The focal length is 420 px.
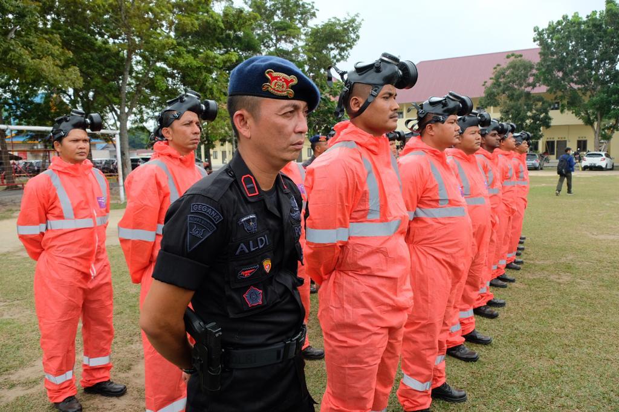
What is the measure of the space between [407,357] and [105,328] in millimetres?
2640

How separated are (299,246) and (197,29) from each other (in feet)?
60.4

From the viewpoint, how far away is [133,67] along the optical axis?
18.9 metres

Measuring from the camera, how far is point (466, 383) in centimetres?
375

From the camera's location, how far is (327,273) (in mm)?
2576

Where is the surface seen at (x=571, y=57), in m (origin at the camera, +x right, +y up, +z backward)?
(22.79, 12.90, -36.22)

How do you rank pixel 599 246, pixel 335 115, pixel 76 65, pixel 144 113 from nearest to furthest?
pixel 335 115
pixel 599 246
pixel 76 65
pixel 144 113

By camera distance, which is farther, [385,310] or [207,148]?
[207,148]

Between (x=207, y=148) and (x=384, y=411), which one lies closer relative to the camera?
(x=384, y=411)

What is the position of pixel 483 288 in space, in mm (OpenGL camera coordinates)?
(2241, -1064, -5371)

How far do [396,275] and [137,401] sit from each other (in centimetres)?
265

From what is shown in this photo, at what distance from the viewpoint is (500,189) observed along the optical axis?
6375mm

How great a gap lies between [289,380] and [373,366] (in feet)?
2.87

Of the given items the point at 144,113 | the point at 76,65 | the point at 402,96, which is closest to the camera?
the point at 76,65

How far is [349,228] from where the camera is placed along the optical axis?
2.49m

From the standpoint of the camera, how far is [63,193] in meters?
3.59

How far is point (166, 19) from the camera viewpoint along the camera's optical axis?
54.5 ft

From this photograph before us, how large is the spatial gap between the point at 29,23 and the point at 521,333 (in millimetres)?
15343

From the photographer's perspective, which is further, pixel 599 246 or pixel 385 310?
pixel 599 246

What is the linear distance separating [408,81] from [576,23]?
41.7m

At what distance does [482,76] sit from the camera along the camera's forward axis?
158 ft

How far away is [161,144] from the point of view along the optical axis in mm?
3293

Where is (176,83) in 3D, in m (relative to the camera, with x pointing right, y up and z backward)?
(-6.29, 5.78, -19.66)
